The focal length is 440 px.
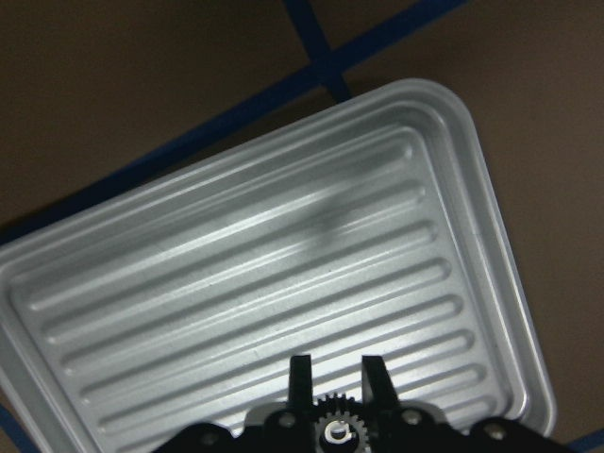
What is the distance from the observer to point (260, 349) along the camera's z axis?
22.8 centimetres

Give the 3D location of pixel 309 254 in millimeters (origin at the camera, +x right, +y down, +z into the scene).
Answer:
(3, 14, 215)

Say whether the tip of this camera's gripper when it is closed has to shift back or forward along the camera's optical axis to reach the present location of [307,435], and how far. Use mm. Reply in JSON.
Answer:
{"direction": "back", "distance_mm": 52}

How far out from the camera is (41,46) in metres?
0.197

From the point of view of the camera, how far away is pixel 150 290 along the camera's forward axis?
0.726 ft

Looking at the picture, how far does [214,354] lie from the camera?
229mm

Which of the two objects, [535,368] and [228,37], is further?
[535,368]

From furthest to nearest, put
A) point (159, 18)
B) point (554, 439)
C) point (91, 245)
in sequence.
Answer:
1. point (554, 439)
2. point (91, 245)
3. point (159, 18)

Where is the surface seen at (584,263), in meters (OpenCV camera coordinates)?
(0.138, 0.018, 0.215)

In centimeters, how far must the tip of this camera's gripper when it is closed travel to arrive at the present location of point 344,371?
7.2

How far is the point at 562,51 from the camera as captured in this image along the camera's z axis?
0.192m

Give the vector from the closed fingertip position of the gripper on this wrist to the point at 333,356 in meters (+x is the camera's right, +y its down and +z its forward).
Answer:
(0.004, 0.010, 0.068)

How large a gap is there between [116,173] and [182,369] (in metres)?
0.106

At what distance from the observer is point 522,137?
0.201 m

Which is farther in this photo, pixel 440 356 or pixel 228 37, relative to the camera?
pixel 440 356

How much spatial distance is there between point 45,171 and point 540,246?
241mm

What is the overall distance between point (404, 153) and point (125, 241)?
0.462ft

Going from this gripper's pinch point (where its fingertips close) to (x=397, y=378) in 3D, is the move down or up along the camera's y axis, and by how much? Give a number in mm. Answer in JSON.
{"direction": "down", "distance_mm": 22}

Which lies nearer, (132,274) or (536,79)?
(536,79)

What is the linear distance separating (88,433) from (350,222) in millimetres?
185

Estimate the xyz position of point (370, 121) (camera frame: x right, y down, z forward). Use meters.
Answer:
(0.030, -0.047, 0.198)

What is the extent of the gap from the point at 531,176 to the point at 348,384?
0.138m

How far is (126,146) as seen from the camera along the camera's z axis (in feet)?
0.677

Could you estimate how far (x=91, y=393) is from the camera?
23.6 cm

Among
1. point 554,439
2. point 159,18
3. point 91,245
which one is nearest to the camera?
point 159,18

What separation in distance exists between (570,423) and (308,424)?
19.6 centimetres

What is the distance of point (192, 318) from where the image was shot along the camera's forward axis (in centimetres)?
22.4
